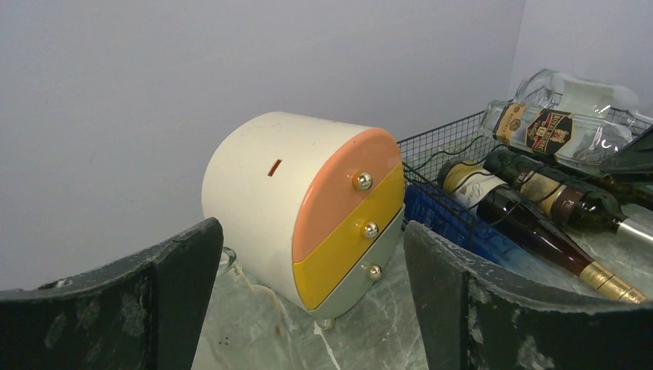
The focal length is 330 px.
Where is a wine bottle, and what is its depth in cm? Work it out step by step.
Location: (483, 193)
Edge pixels: (529, 251), (551, 222)
Apparent span = √((551 − 529)² + (251 − 222)²) = 36 px
True span ≈ 5.3 cm
Depth = focal length × true span / apparent span = 330 × 5.3 / 36 = 48.6 cm
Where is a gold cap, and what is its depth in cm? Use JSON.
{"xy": [601, 279], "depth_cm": 41.4}
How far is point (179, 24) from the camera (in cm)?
47.1
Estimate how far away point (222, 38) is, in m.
0.503
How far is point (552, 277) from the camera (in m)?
0.457
